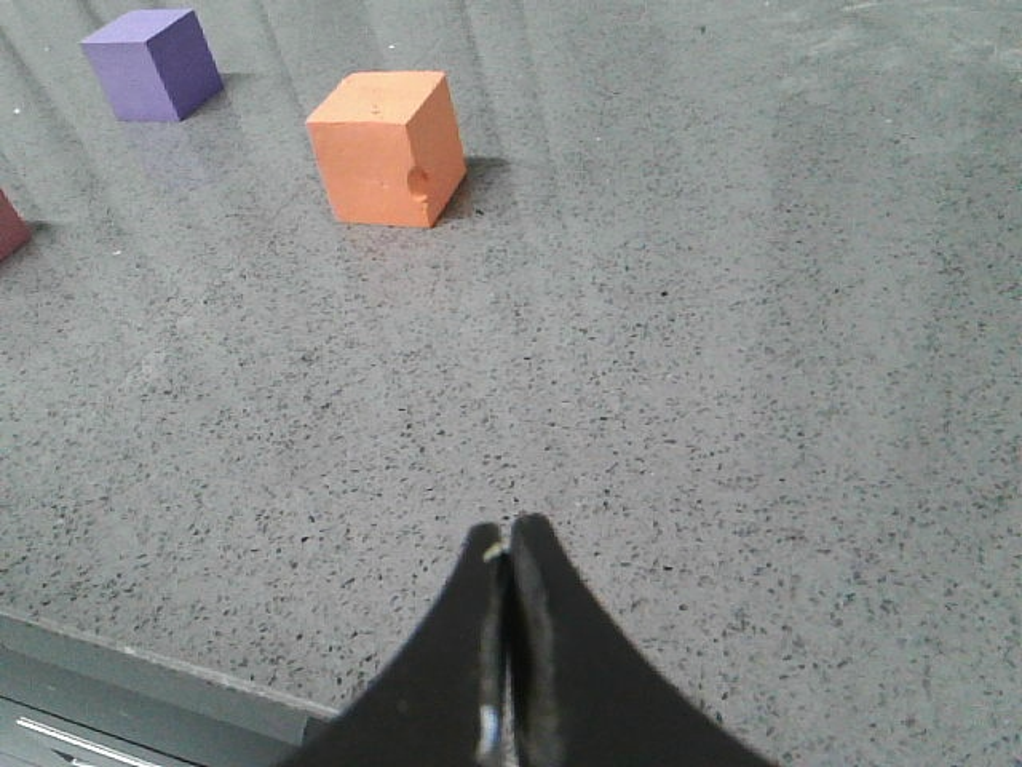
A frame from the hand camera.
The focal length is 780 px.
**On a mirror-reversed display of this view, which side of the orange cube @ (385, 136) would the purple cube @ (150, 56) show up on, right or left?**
right

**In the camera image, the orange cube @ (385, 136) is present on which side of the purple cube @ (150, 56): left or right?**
right

